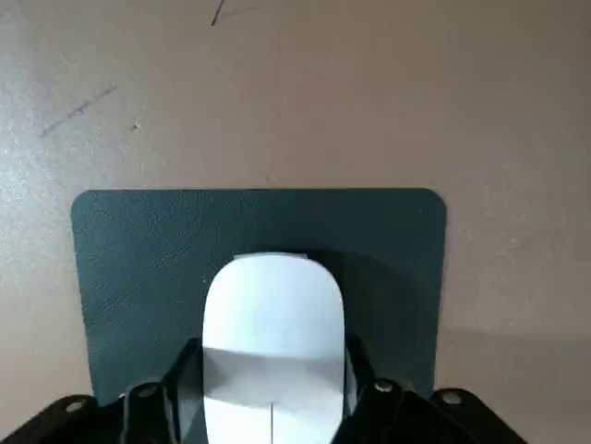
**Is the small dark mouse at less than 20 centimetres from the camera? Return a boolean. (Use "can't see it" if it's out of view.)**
can't see it

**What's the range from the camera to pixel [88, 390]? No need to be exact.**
about 17 centimetres

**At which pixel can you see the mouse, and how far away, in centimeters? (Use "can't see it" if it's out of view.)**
[271, 306], 14 centimetres

